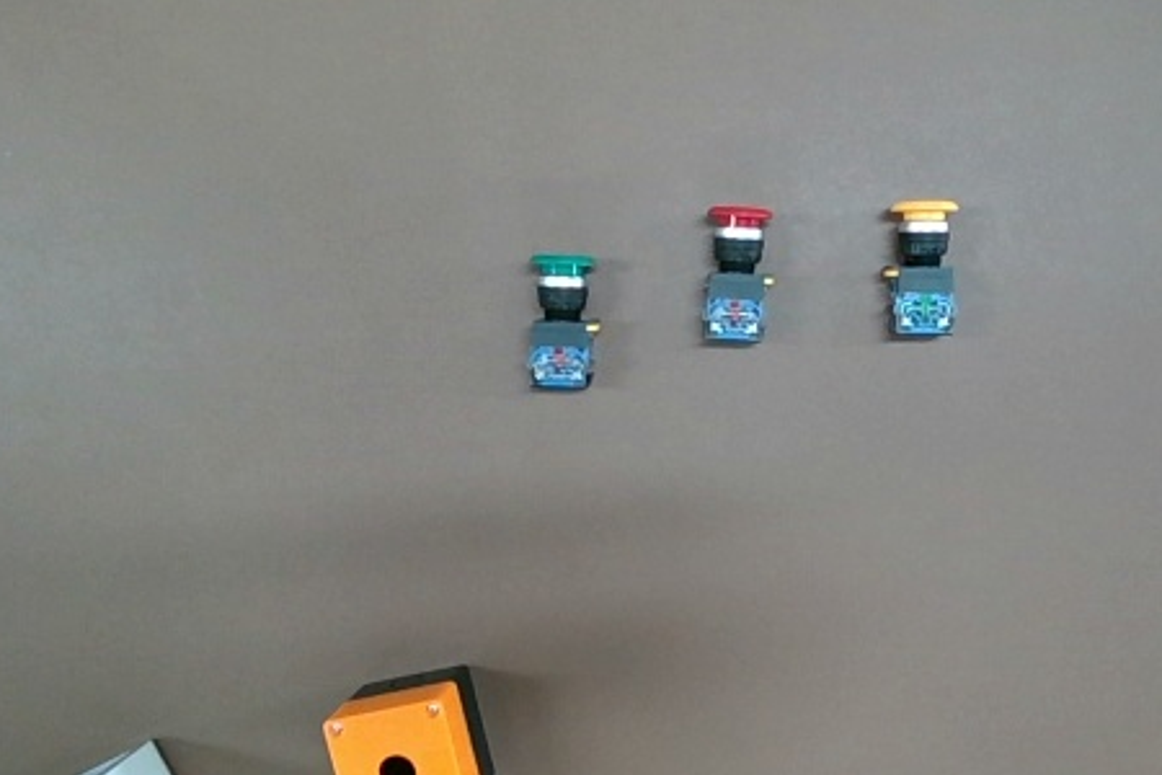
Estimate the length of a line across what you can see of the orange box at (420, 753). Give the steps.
True span ~ 8.7 cm
Endpoints: (336, 774), (484, 739)
Span in pixels = sqrt((484 - 336)**2 + (774 - 739)**2) = 152 px
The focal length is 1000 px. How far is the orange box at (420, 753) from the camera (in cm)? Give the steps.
Distance from the camera = focal length * true span / span in pixels = 1000 * 8.7 / 152 = 57.2 cm
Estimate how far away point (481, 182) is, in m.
0.60
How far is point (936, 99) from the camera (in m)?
0.60
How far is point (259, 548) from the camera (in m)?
0.63
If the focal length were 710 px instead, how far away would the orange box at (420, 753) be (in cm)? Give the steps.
Distance from the camera = focal length * true span / span in pixels = 710 * 8.7 / 152 = 40.6 cm
